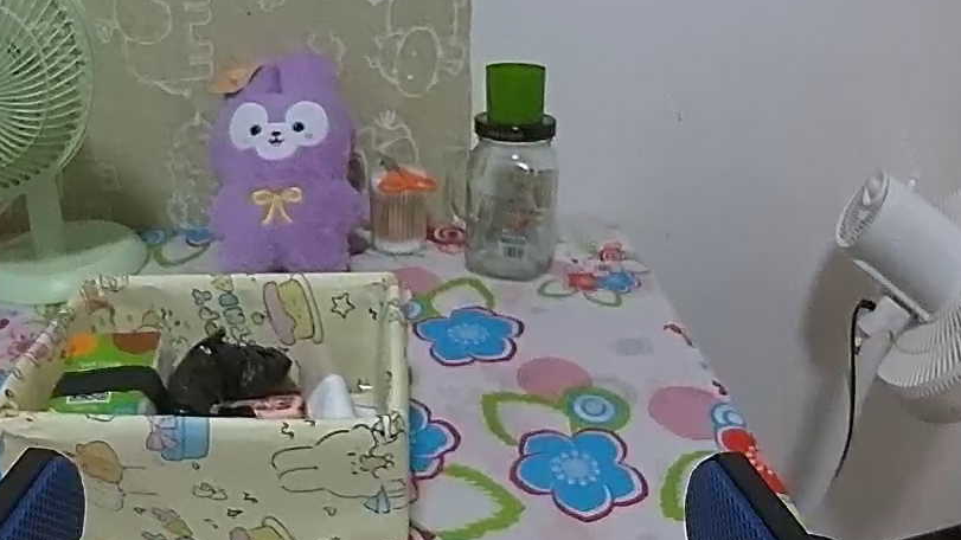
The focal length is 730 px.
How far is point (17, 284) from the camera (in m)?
0.633
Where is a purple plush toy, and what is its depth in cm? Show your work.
Pixel: (281, 169)
Edges: (211, 162), (352, 160)
Size in the image = sqrt((352 - 211)**2 + (162 - 160)**2) = 141 px
True size ~ 13.3 cm
Depth = focal length * true size / size in the image = 730 * 13.3 / 141 = 68.9 cm
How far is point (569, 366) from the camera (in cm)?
51.6
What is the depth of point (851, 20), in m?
0.686
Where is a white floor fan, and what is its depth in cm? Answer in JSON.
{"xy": [955, 276], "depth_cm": 58.6}
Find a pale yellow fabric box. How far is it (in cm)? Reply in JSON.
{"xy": [257, 505], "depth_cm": 31.4}
